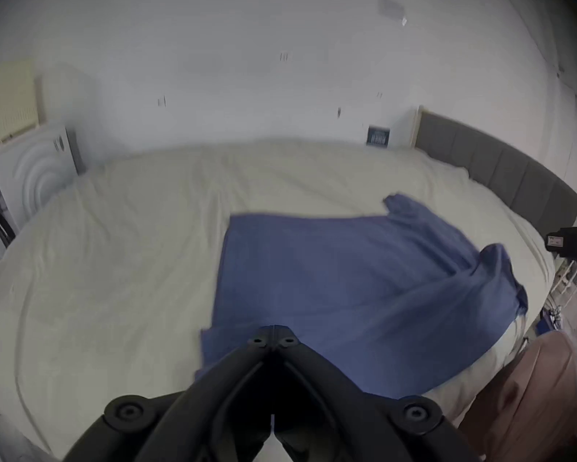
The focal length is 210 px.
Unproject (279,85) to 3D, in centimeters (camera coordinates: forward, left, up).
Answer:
(92.2, 3.2, 76.5)

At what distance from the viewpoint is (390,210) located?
19.10 inches

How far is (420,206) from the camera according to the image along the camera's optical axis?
0.492m

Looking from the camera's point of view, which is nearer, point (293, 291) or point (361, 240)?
point (293, 291)

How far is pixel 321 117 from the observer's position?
3.520 feet

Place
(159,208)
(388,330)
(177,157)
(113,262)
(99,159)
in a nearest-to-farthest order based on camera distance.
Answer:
1. (388,330)
2. (113,262)
3. (159,208)
4. (177,157)
5. (99,159)

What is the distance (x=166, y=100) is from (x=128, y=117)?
247 mm

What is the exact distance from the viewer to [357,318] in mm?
242

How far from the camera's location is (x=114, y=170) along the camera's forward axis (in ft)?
2.106

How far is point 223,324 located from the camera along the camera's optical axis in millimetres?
229

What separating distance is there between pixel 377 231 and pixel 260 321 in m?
0.297

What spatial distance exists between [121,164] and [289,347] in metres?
1.026

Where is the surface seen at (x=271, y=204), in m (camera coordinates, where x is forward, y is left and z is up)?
(0.459, 0.038, 0.059)

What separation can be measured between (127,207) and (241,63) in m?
0.894

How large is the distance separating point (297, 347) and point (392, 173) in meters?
0.804

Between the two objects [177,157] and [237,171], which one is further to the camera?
[177,157]

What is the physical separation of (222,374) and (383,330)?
23.5 centimetres

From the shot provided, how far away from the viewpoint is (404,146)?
48.16 inches

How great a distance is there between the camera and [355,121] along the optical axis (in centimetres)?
112.2

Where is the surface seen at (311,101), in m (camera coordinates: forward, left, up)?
(1.006, -0.139, 0.717)

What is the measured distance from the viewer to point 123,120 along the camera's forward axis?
791mm

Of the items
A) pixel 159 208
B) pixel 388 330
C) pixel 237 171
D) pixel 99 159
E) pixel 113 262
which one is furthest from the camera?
pixel 99 159

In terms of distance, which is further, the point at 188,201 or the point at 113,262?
the point at 188,201
